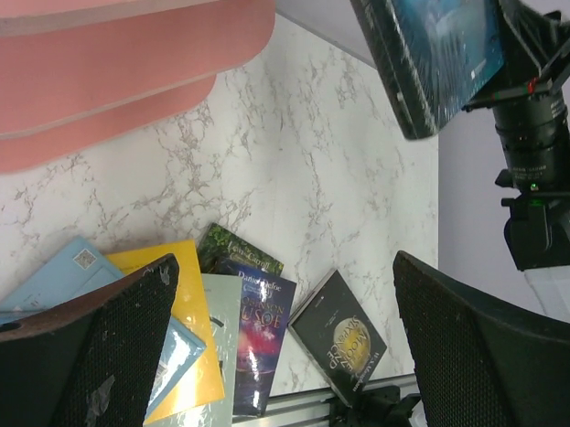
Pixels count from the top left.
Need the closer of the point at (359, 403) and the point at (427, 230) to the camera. The point at (359, 403).
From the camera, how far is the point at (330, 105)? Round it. Around 30 inches.
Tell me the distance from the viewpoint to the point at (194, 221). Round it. Depth: 22 inches.
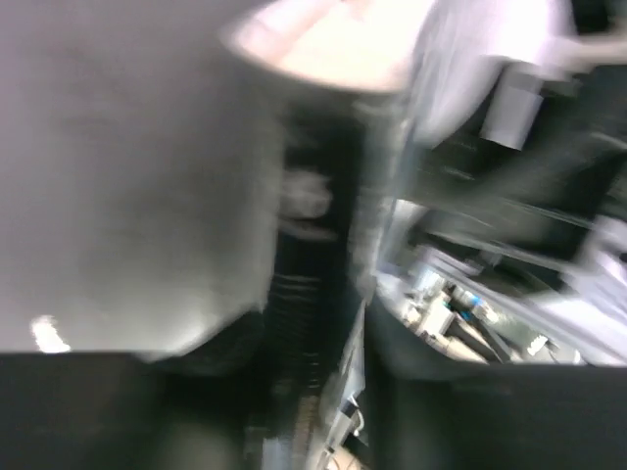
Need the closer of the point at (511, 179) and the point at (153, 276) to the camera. The point at (153, 276).
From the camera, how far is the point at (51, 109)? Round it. Around 3 inches.
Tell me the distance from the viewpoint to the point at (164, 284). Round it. Depth: 5 inches.
